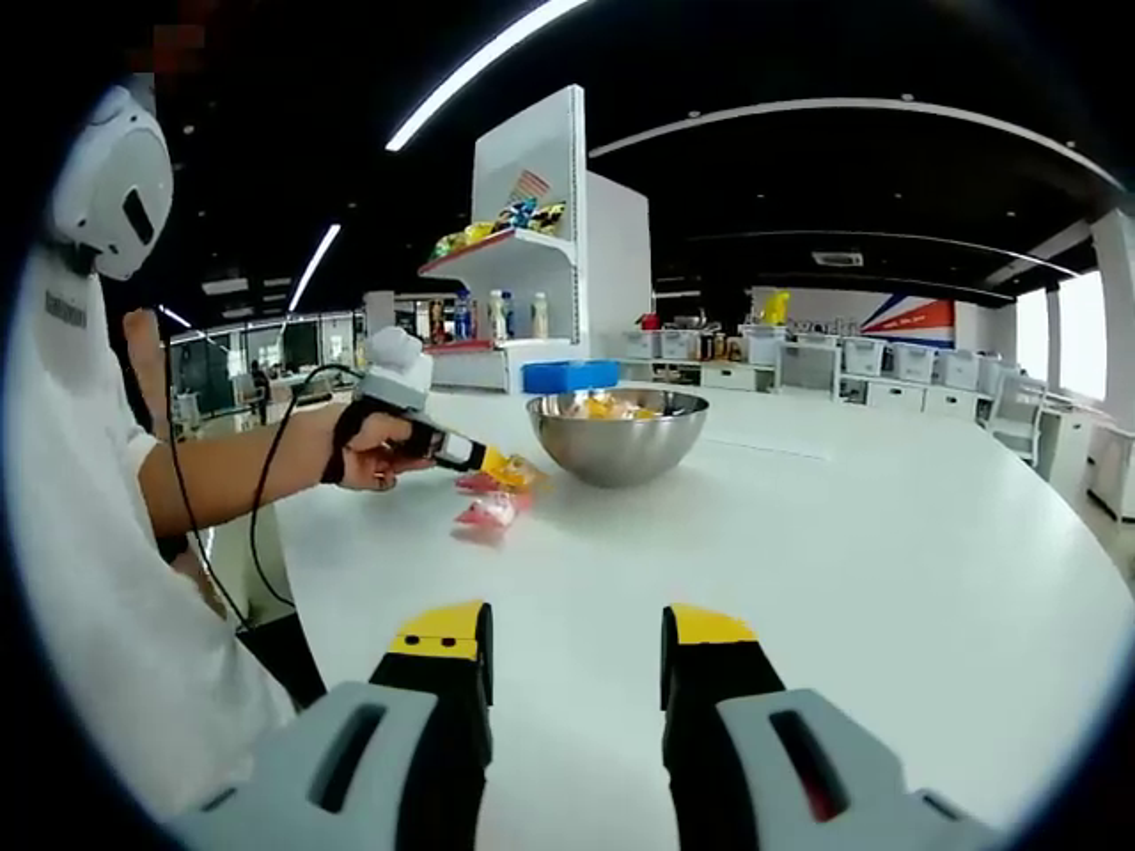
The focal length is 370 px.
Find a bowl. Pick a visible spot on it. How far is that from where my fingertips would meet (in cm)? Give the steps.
Where the fingertips would meet: at (615, 579), depth ≈ 12.8 cm
Bowl: at (609, 452), depth ≈ 33.6 cm
Forward = object depth − fingertip depth = 33.6 − 12.8 = 20.8 cm
Right of the fingertips ≈ 1.1 cm
Down from the fingertips ≈ -3.2 cm
Total distance = √(forward² + right² + down²) = √(20.8² + 1.1² + (-3.2)²) = 21.1 cm
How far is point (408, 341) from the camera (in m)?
0.321
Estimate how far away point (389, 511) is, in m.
0.343
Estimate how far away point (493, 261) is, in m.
1.314
